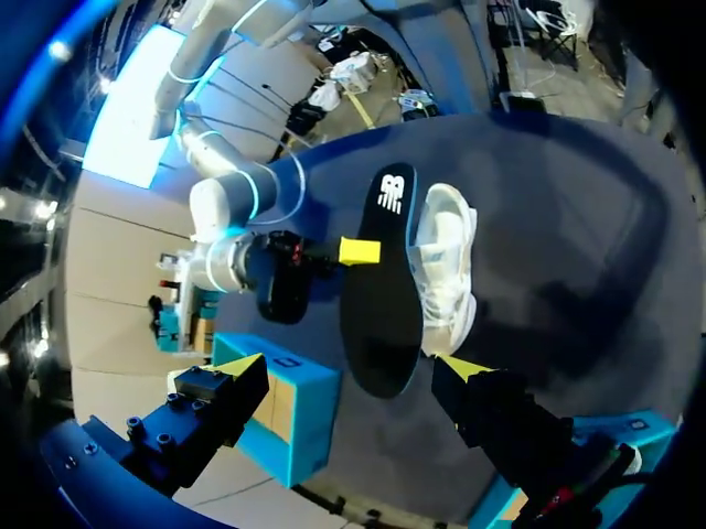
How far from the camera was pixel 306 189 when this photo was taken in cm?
68.0

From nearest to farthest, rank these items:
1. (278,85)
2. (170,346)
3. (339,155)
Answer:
(339,155) → (170,346) → (278,85)

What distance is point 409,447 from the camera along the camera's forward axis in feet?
1.202

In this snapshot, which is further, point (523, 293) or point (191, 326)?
point (191, 326)

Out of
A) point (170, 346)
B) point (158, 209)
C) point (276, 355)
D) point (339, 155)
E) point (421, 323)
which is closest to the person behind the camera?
point (421, 323)

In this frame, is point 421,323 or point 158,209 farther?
point 158,209

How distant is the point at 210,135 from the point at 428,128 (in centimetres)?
52.0

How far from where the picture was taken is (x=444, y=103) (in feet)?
2.303

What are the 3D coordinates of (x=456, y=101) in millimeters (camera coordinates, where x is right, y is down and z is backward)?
(397, -637, -647)

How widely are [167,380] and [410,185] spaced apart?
9.528ft

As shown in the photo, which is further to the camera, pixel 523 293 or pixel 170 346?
pixel 170 346

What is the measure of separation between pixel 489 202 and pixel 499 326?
0.234m

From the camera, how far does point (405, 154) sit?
0.505m

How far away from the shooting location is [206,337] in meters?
1.500

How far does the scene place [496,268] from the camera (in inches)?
14.05

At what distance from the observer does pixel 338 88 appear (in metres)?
1.888

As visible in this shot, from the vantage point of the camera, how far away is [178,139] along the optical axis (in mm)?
397

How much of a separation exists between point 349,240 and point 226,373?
18.0cm

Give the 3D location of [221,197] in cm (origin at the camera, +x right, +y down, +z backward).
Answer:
(-20.8, -11.6, -31.9)

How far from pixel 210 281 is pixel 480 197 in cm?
52.1

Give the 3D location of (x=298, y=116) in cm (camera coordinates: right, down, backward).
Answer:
(-54.3, -158.3, -198.0)

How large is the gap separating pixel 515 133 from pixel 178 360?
117.41 inches

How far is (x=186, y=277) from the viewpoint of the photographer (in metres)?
1.387
